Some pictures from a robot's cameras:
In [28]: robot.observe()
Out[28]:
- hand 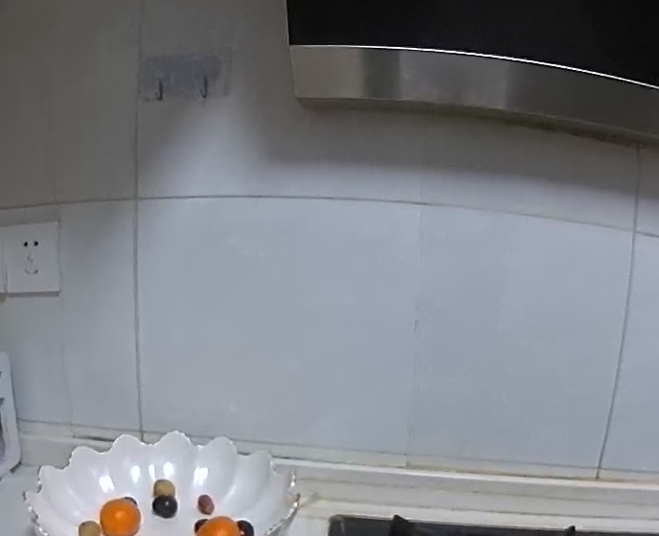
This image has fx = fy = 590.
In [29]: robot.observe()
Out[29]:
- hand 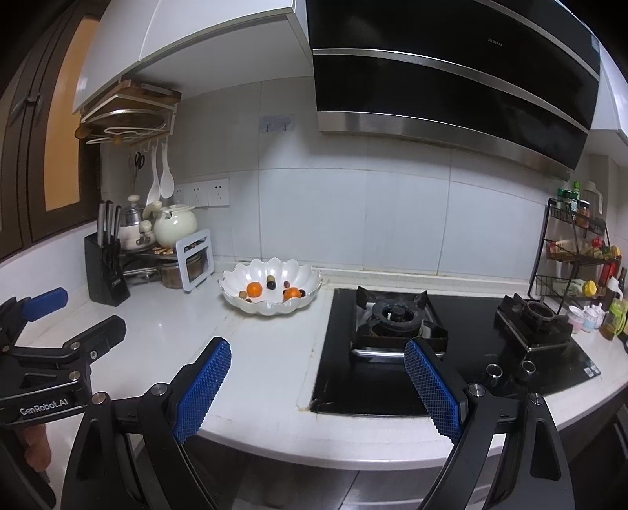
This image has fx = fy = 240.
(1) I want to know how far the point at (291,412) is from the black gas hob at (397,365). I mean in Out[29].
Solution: 218 mm
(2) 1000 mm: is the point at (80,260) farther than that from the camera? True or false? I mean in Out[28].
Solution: False
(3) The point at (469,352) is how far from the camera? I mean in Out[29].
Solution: 438 mm
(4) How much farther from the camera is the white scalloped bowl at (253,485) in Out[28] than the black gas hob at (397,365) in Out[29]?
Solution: 208 mm
